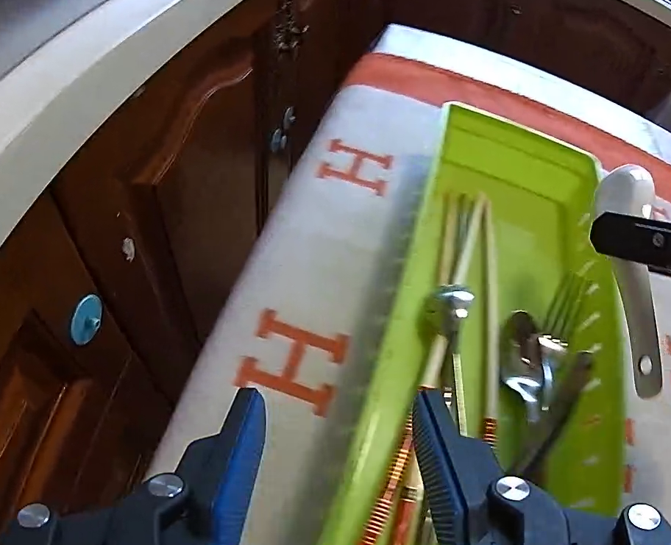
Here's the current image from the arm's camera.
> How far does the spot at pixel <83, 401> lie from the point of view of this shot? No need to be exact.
Its depth is about 30 centimetres.
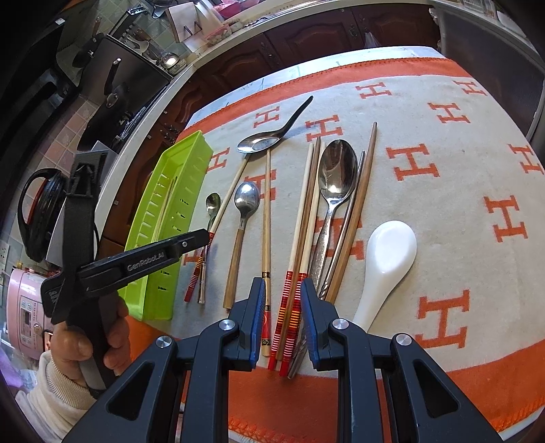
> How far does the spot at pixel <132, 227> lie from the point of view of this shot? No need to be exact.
Its depth is about 29 centimetres.
